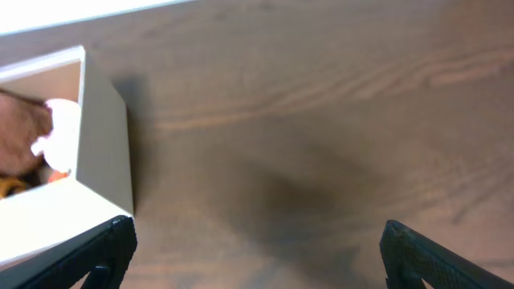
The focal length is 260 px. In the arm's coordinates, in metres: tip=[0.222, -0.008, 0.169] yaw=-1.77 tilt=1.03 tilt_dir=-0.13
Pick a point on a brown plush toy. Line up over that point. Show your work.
Brown plush toy: pixel (26, 116)
Spot straight below the gripper: (278, 288)
Gap right in the image ≈ -0.271 m
Gap up in the image ≈ 0.163 m
Image right, in the arm's axes = (cos(yaw), sin(yaw)) = (cos(-1.77), sin(-1.77)) = (-0.198, -0.980)
Image up, in the arm's axes = (-sin(yaw), cos(yaw)) = (0.980, -0.198)
Move = gap right × image right + gap up × image up = -0.271 × (-0.198, -0.980) + 0.163 × (0.980, -0.198) = (0.213, 0.233) m
New position = tip + move = (0.222, -0.008) + (0.213, 0.233) = (0.435, 0.225) m
Distance to move = √(0.213² + 0.233²) = 0.316 m
Lined up already (within 0.02 m)? 0.316 ≥ 0.02, so no
